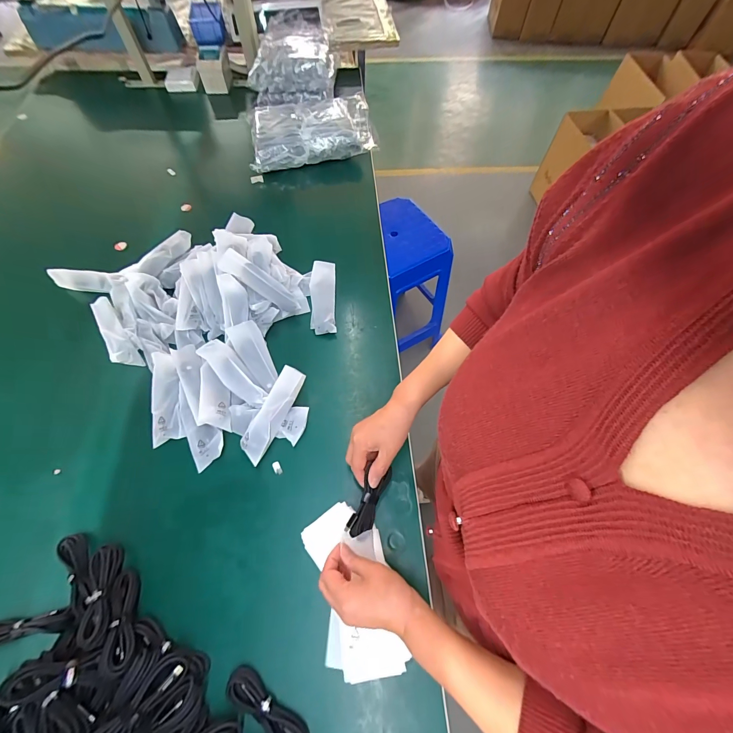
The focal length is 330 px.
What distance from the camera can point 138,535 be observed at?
0.479 meters

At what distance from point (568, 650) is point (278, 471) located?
434 millimetres

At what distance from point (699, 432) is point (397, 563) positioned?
1.386 feet

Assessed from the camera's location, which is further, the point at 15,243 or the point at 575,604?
the point at 15,243

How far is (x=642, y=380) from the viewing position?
155 millimetres

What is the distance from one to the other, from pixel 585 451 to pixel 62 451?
71.6 centimetres

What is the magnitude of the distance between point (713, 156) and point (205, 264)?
673mm

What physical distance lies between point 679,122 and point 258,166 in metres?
0.877

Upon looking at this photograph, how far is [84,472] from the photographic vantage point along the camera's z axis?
53.1 cm

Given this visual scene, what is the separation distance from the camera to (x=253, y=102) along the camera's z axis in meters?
1.002

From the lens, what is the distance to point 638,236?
0.180 meters

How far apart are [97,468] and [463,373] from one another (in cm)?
60.7

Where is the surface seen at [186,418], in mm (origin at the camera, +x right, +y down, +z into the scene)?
(-291, 85, 535)

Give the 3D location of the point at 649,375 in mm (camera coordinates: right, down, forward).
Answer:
(131, 4, 153)

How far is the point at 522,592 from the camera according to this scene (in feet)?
0.600

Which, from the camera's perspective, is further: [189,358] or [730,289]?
[189,358]

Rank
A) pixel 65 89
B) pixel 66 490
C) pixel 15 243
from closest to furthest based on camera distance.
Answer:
pixel 66 490, pixel 15 243, pixel 65 89

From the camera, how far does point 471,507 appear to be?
225 mm

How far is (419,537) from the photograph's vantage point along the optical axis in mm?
475

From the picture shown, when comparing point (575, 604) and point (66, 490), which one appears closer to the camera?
point (575, 604)

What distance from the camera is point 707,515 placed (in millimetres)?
131

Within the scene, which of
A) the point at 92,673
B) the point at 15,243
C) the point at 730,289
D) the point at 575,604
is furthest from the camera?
the point at 15,243

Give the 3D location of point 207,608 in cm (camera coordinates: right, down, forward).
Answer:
(-21.5, 32.8, 44.6)
